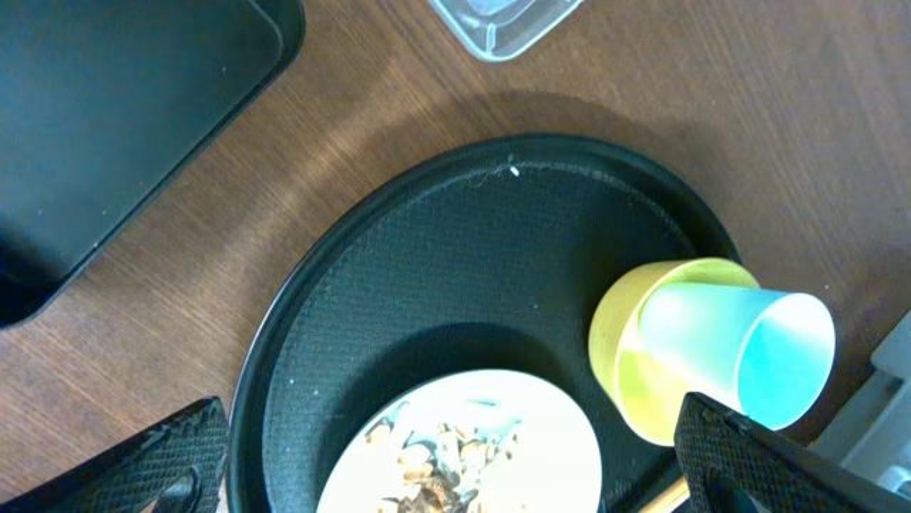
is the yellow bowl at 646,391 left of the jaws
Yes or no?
No
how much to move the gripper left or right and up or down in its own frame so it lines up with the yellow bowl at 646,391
Right by 123 millimetres, down by 136 millimetres
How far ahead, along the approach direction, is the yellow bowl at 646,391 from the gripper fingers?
158 millimetres
